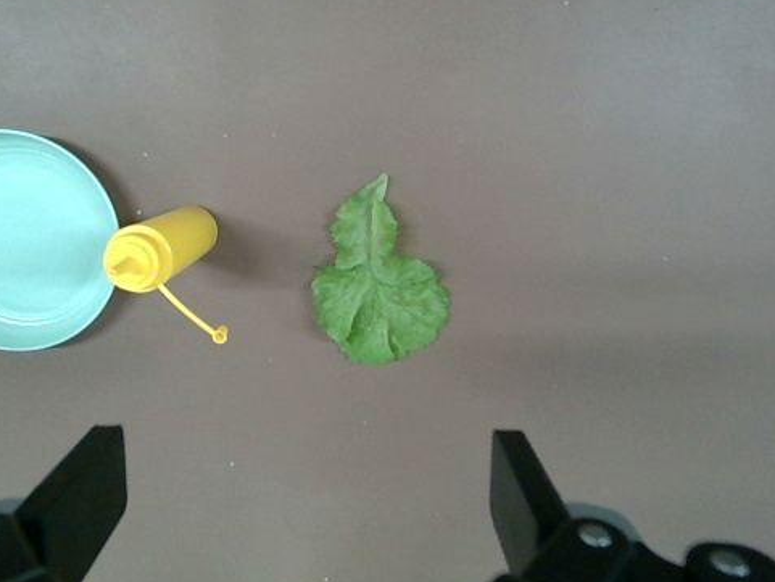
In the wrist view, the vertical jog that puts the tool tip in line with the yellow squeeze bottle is 1 cm up.
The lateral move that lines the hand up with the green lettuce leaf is 4 cm right.
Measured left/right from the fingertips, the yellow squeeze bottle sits 12 cm left.
